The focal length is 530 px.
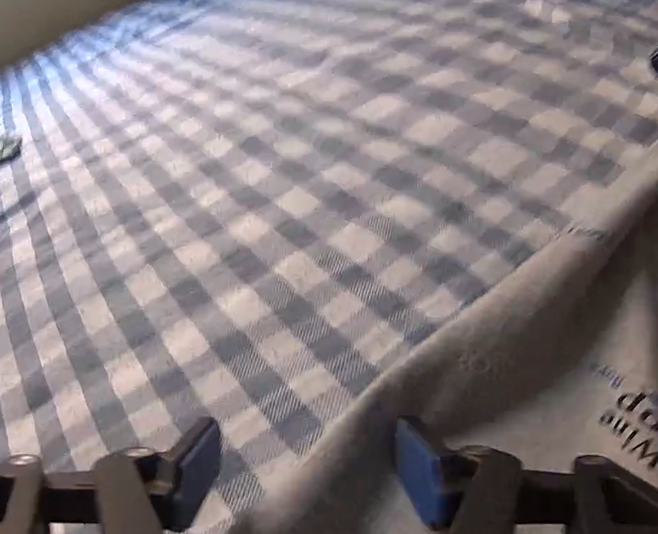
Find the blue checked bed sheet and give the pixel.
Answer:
(272, 176)

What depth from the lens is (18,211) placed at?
13.78 inches

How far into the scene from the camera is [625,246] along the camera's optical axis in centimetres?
18.5

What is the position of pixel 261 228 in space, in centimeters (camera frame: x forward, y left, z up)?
(26.7, 3.4, 2.0)

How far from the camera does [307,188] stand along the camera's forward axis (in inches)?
11.23

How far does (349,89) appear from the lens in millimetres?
368

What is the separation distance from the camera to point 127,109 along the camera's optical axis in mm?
449

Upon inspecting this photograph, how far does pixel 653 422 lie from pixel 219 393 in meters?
0.155

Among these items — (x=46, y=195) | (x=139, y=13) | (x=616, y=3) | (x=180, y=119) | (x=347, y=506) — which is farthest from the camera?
(x=139, y=13)

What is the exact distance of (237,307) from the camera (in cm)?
22.9

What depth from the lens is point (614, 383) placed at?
149mm

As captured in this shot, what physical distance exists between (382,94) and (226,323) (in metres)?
0.209

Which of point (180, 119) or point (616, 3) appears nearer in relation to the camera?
point (180, 119)

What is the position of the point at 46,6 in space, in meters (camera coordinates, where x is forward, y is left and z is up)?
(0.815, 0.526, 0.504)

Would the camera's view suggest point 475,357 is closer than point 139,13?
Yes

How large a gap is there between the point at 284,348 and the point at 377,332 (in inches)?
1.47

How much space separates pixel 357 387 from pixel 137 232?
172mm

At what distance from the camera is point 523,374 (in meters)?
0.154
